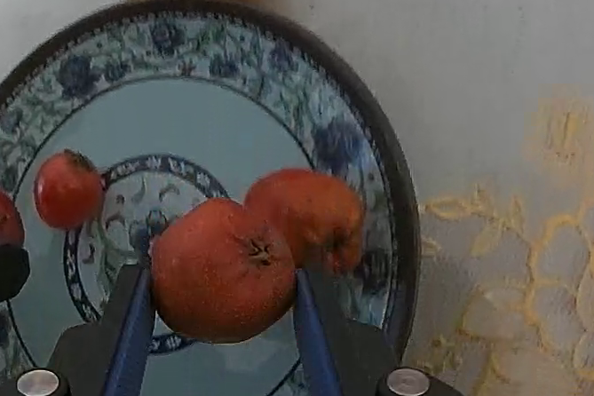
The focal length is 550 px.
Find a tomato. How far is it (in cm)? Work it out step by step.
Location: (70, 190)
Edges: (53, 155), (81, 224)
Size in the image = √((81 - 53)² + (224 - 155)²) = 74 px
Real size ≈ 2.5 cm
Depth = focal length × real size / size in the image = 550 × 2.5 / 74 = 18.6 cm
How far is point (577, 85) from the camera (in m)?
0.152
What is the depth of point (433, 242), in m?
0.156
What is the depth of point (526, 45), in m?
0.161
